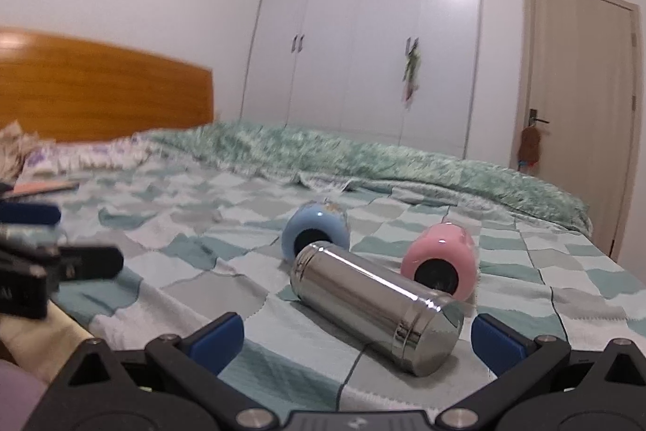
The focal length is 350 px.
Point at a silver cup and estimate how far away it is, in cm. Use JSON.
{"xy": [376, 308], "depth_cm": 24.9}
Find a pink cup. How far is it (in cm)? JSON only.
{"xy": [440, 261], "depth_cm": 33.9}
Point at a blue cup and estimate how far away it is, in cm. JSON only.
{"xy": [315, 230], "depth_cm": 39.0}
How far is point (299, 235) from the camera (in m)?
0.391
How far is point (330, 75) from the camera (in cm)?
229.3
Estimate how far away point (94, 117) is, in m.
1.234
